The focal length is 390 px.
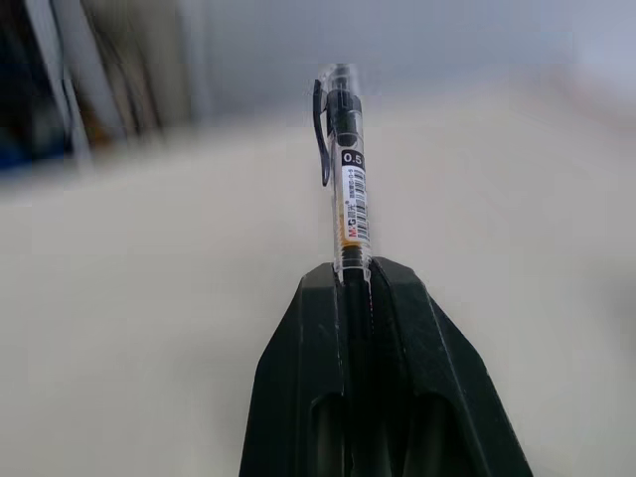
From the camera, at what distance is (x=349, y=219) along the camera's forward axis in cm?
9.9

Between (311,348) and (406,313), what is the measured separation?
18 mm

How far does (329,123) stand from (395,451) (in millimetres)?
92

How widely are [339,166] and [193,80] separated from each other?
0.853m

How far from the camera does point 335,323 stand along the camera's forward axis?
0.068 m

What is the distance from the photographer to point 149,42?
2.714 ft

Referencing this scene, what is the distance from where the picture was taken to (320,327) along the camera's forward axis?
67mm

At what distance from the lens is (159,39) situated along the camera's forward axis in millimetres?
818

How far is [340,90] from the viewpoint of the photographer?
12.4 centimetres

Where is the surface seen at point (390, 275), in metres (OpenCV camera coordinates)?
(0.015, 0.007, 0.081)

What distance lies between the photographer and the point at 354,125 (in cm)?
11.6

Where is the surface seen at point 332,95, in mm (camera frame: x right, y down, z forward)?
(5, -46, 125)

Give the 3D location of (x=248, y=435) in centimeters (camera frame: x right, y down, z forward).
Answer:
(-1.0, 2.8, 5.6)

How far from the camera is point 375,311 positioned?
0.266ft

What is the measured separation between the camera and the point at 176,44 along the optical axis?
2.677 feet
